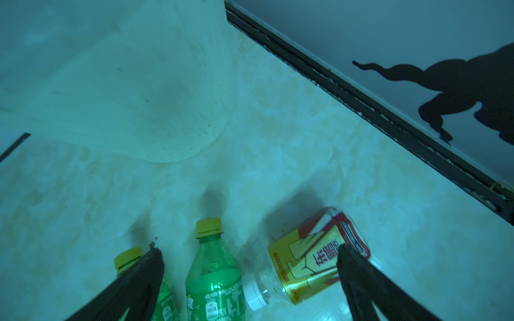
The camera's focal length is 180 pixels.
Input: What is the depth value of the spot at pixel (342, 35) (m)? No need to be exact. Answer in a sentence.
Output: I'd estimate 0.28 m.
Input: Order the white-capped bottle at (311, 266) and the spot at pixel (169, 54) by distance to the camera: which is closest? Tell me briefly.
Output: The spot at pixel (169, 54).
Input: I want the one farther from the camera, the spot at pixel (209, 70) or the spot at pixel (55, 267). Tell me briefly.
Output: Farther: the spot at pixel (55, 267)
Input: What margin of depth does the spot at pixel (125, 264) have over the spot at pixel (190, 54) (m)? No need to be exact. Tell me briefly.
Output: Approximately 0.07 m.
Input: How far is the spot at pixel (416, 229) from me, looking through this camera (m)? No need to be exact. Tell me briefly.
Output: 0.22 m, roughly.
